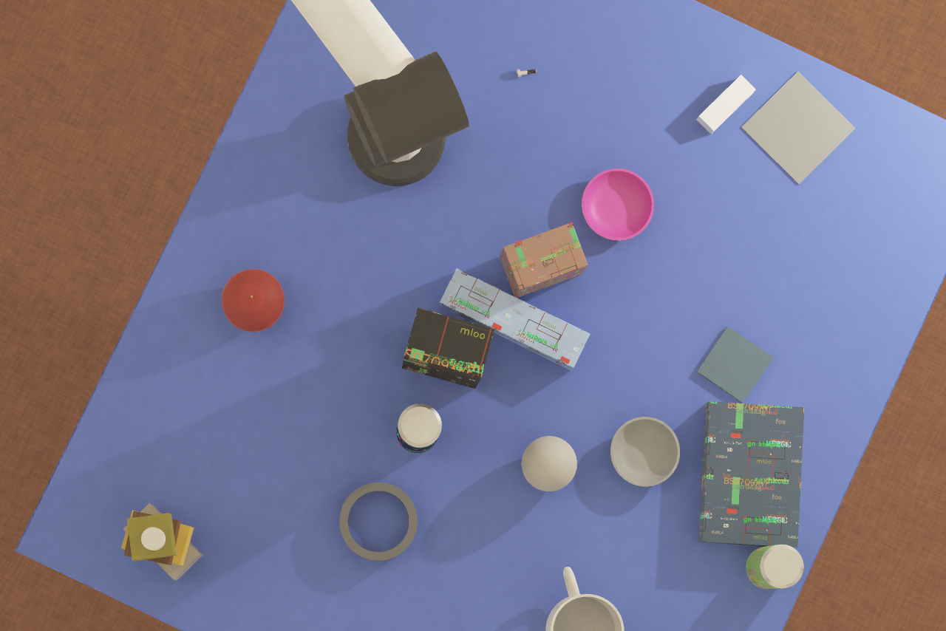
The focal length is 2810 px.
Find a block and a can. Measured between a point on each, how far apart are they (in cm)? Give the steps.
Block: pixel (726, 104), depth ≈ 355.4 cm
Can: pixel (774, 567), depth ≈ 338.9 cm
Offset across the image ≈ 57.2 cm
Depth offset = 355.4 - 338.9 = 16.5 cm
Distance = √(offset across the image² + depth offset²) = √(57.2² + 16.5²) = 59.5 cm
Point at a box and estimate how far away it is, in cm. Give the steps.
Location: (514, 319)
Opposite edges: (447, 286), (580, 352)
Apparent span = √((580 - 447)² + (352 - 286)²) = 148 px
Real span ≈ 18.5 cm
Distance from the camera = focal length · real span / apparent span = 2810 · 18.5 / 148 = 351.2 cm
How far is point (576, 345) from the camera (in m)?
3.502
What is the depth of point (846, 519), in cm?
445.2
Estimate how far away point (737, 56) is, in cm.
358.8
